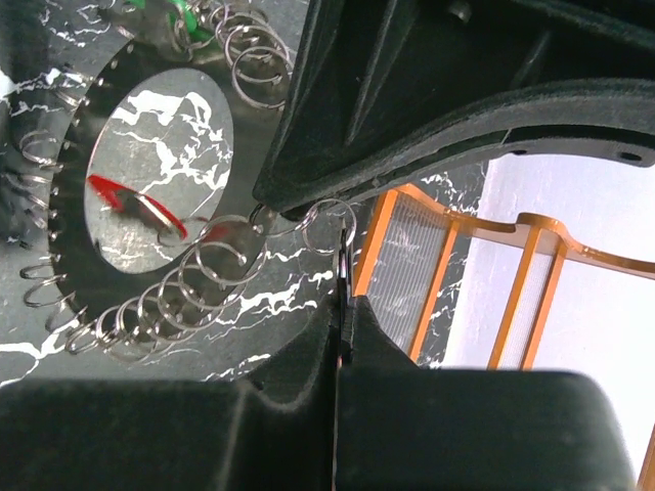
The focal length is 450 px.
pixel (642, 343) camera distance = 54.6 cm.
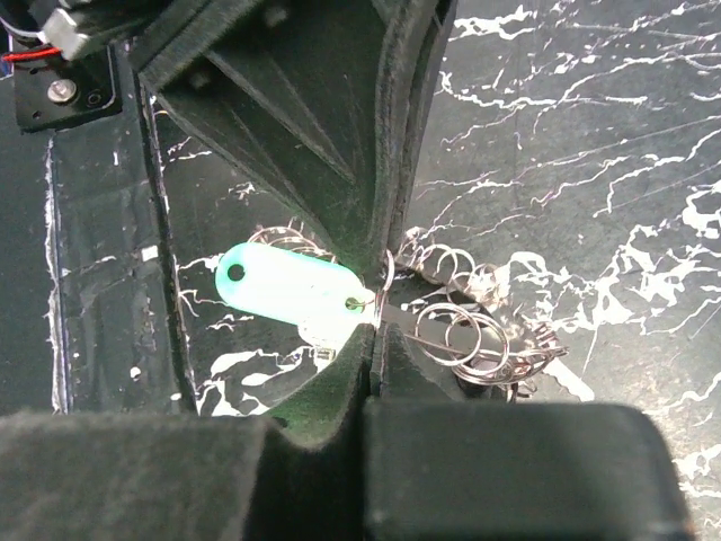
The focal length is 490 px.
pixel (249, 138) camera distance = 13.5 cm.
